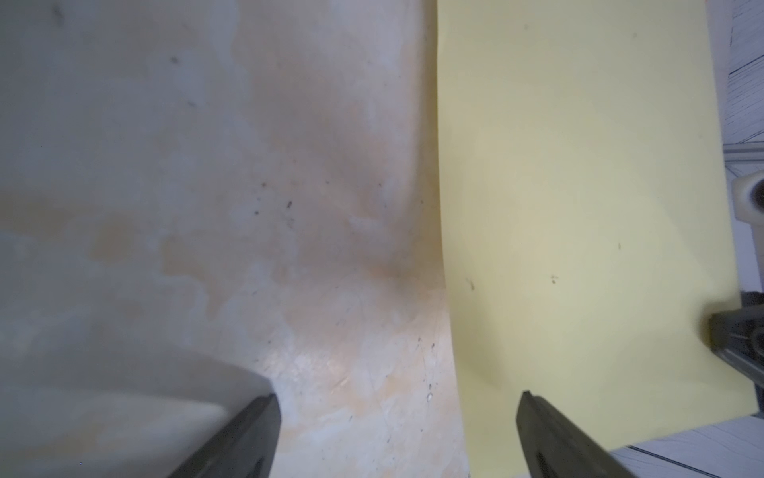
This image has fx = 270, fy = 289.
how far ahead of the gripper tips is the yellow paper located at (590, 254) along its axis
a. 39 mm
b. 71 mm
b. 71 mm
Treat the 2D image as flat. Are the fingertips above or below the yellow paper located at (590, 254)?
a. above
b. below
b. below
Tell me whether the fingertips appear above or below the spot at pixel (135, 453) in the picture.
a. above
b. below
a. above
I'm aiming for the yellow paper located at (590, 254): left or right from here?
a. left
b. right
b. right
